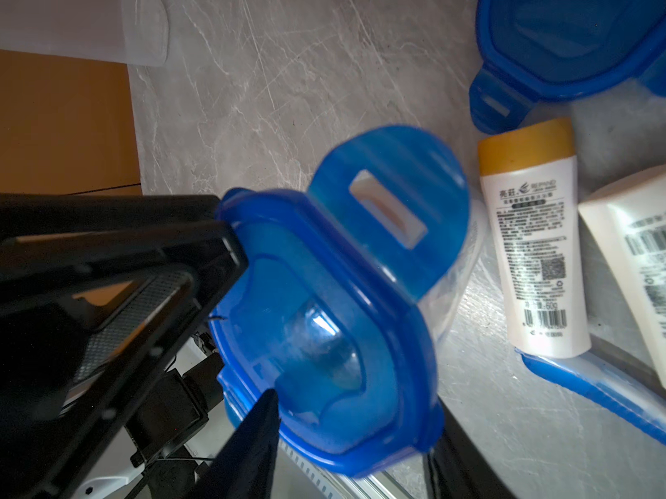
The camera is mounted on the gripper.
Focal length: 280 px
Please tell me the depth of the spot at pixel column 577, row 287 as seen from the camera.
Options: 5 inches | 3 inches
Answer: 5 inches
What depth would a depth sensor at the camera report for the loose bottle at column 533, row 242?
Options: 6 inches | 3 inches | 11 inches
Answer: 6 inches
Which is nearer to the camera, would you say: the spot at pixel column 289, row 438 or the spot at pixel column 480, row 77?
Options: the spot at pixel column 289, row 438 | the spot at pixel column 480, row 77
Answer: the spot at pixel column 289, row 438
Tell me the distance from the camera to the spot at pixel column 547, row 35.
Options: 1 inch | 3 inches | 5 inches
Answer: 5 inches
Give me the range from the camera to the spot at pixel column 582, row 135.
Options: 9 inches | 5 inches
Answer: 5 inches
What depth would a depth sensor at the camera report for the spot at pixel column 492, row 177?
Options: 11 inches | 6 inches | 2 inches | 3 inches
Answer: 6 inches
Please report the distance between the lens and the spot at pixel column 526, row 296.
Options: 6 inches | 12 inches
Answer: 6 inches
